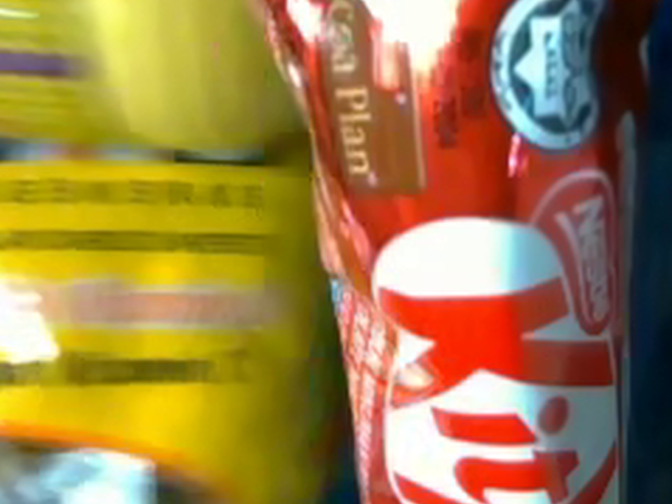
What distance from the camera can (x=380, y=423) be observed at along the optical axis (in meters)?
0.065

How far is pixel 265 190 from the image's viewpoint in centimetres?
11.3

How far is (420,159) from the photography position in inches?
2.18

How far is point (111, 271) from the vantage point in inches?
4.34

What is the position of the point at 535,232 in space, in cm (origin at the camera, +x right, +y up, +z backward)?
(1.3, 0.1, -5.6)

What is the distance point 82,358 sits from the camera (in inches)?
4.47

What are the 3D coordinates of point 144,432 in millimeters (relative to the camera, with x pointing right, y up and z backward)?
(-24, -23, -120)

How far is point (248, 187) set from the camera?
0.368 feet

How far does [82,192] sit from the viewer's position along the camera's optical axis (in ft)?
0.366

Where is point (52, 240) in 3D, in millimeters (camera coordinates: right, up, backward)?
(-32, 1, -111)

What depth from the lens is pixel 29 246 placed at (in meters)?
0.111

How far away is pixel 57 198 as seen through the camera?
11.1 centimetres

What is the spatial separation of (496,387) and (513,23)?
0.075 ft

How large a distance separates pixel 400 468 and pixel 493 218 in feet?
0.066
